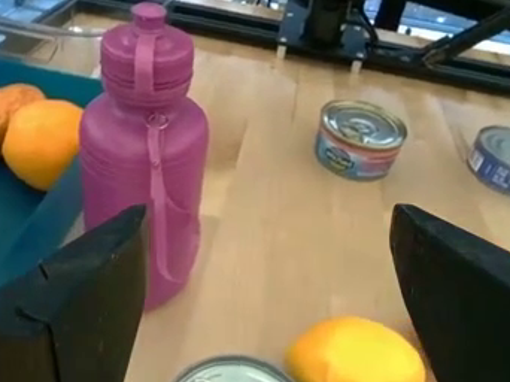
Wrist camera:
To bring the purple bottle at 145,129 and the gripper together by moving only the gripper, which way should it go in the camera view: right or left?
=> left
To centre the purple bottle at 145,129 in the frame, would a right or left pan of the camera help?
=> left
